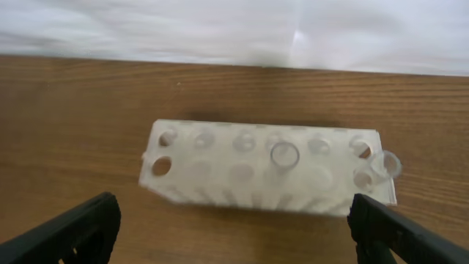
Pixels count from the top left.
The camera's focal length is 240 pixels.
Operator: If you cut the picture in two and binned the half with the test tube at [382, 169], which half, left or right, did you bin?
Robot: right
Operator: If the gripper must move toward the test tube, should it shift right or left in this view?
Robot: right
